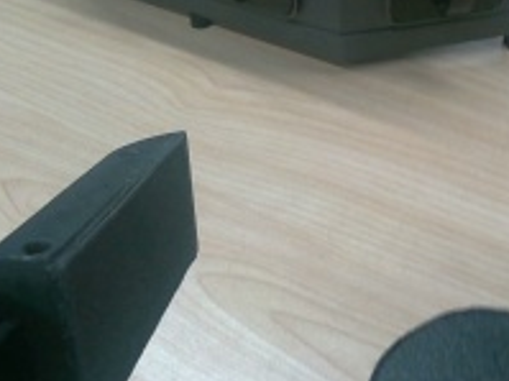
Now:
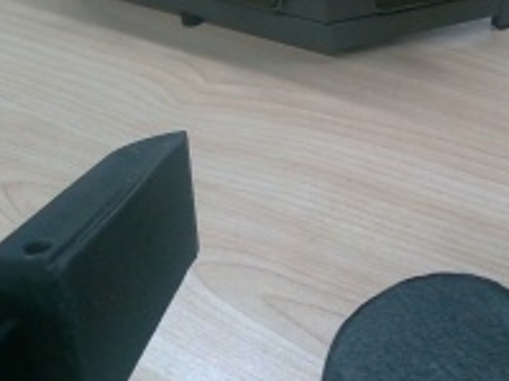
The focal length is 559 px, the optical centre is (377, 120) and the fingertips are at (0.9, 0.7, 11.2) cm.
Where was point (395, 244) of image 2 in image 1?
[404, 263]
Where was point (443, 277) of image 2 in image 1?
[483, 313]
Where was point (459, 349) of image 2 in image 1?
out of view
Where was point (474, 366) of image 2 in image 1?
out of view
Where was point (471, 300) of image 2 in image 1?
out of view
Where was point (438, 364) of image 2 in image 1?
out of view
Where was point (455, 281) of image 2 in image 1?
[494, 318]
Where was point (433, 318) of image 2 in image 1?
[474, 356]
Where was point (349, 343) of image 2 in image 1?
[388, 379]
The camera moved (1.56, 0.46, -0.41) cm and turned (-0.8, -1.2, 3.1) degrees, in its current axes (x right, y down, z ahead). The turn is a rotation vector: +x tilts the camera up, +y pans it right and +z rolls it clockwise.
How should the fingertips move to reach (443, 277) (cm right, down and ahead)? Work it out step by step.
Match in image 1: (483, 313)
Lens distortion: small
Without the rotation = (483, 313) rotated by (0.8, 1.2, -3.1) degrees = (505, 299)
Shift in x = 505 − 443 = 62 px
Pixels from centre = 505 − 377 = 128 px
Depth = (focal length × move right − pixels from centre × move ahead) ÷ shift = (559 × 1.56 − 128 × (-0.41)) ÷ 62 = (872.04 − (-52.48)) ÷ 62 = 924.52 ÷ 62 = 14.9 cm
Right of the camera = (x − centre x) × depth ÷ focal length = (443 − 377) × 14.9 ÷ 559 = 1.8 cm
Down from the camera = (y − centre y) × depth ÷ focal length = (277 − 120) × 14.9 ÷ 559 = 4.2 cm
Offset = (right, down, depth) − fingertips = (1.8, 4.2, 14.9) − (0.9, 0.7, 11.2) = (0.9, 3.5, 3.7) cm
Between the fingers? no
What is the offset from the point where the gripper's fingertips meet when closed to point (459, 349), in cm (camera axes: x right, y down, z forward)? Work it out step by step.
Match in image 1: out of view, so can't triangulate
Estimated depth ≈ 13.5 cm
Right of the camera = (x − centre x) × depth ÷ focal length = (459 − 377) × 13.5 ÷ 559 = 2.0 cm
Down from the camera = (y − centre y) × depth ÷ focal length = (349 − 120) × 13.5 ÷ 559 = 5.5 cm
Offset = (right, down, depth) − fingertips = (2.0, 5.5, 13.5) − (0.9, 0.7, 11.2) = (1.1, 4.8, 2.3) cm
Between the fingers? no
